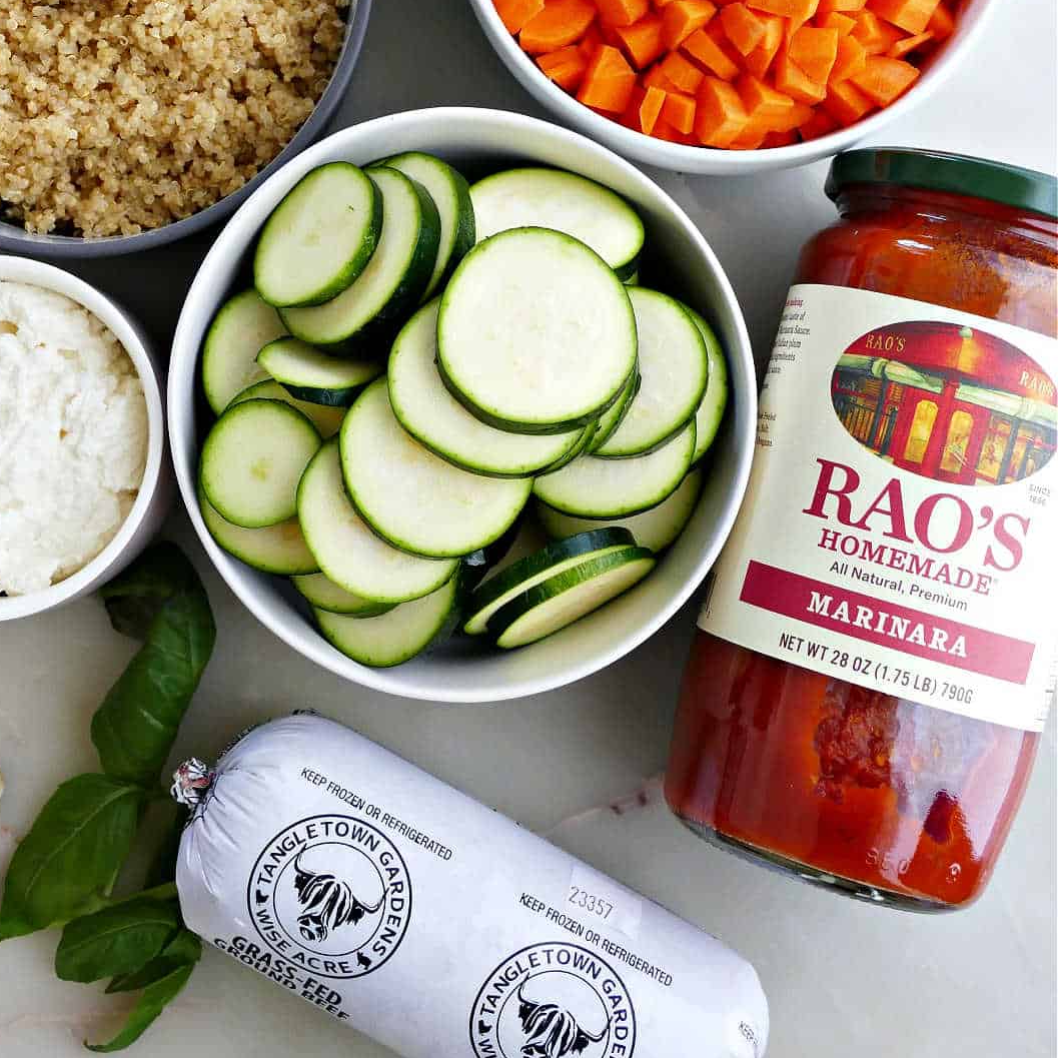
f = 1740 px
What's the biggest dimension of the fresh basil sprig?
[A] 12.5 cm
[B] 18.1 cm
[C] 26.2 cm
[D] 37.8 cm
[A] 12.5 cm
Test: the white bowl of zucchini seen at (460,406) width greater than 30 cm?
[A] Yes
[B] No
[B] No
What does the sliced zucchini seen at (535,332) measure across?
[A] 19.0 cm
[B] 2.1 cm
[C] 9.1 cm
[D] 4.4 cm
[D] 4.4 cm
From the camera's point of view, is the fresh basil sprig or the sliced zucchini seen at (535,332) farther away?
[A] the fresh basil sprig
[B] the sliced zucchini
[A] the fresh basil sprig
